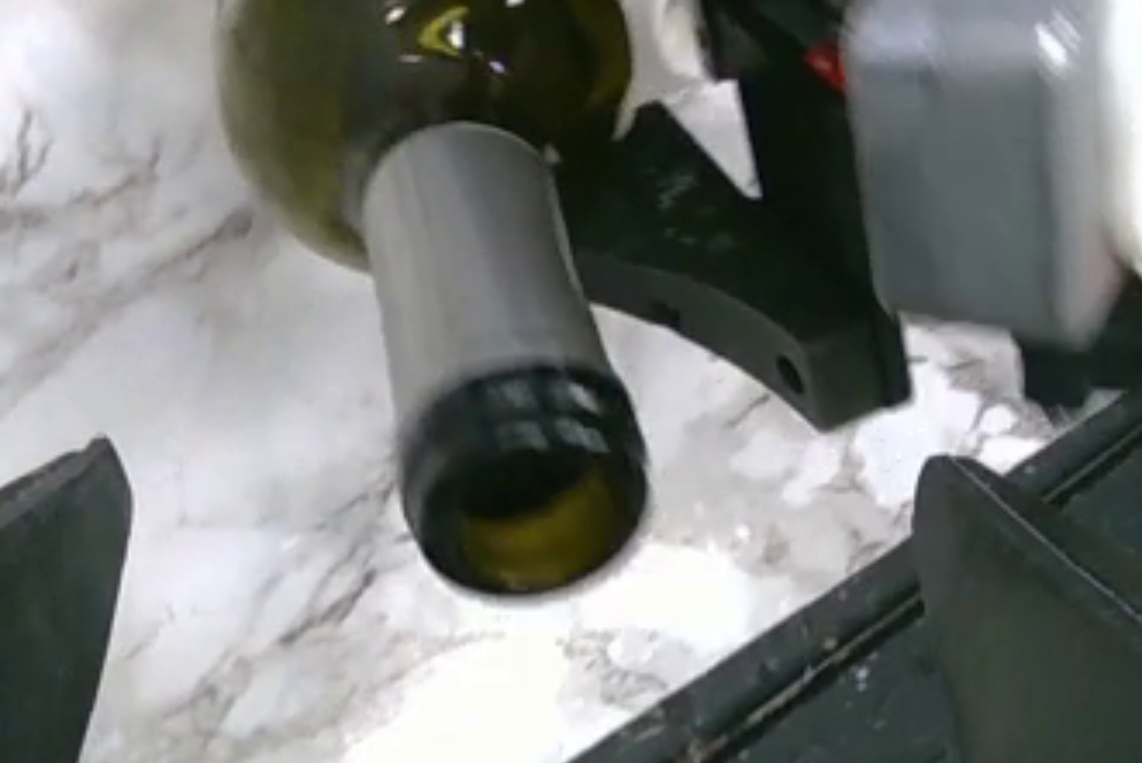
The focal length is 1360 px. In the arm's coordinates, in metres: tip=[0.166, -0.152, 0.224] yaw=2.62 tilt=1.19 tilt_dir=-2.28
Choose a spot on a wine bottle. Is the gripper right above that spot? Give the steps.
Wine bottle: at (419, 18)
Going straight down, the gripper lands at: (519, 484)
Error right in the picture ≈ -0.001 m
Error up in the picture ≈ 0.074 m
Picture right, in the arm's axes = (cos(yaw), sin(yaw)) = (cos(2.62), sin(2.62)) = (-0.867, 0.498)
Picture up, in the arm's axes = (-sin(yaw), cos(yaw)) = (-0.498, -0.867)
Move = error right · picture right + error up · picture up = -0.001 · (-0.867, 0.498) + 0.074 · (-0.498, -0.867) = (-0.036, -0.065) m
Goal = tip + move = (0.166, -0.152) + (-0.036, -0.065) = (0.130, -0.217) m
Distance to move = √((-0.036)² + (-0.065)²) = 0.074 m
Lined up (within 0.02 m)? 0.074 ≥ 0.02, so no
